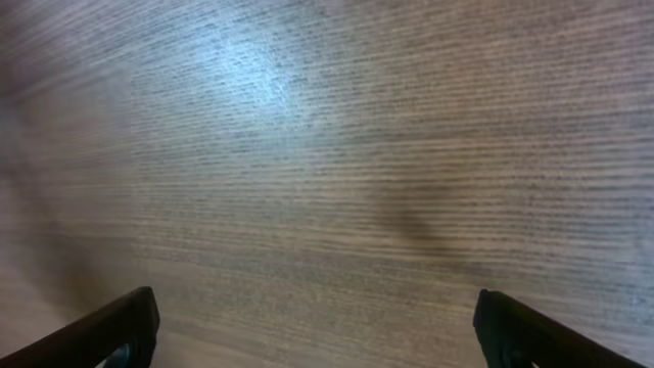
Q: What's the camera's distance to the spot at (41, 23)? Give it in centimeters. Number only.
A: 19.1
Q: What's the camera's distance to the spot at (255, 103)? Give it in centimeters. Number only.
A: 14.8
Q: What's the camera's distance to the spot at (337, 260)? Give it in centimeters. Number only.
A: 15.7
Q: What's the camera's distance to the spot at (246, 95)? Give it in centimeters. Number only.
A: 14.8
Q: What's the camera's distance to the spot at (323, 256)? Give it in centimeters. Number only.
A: 16.0
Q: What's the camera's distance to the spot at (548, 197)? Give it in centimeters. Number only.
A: 11.1
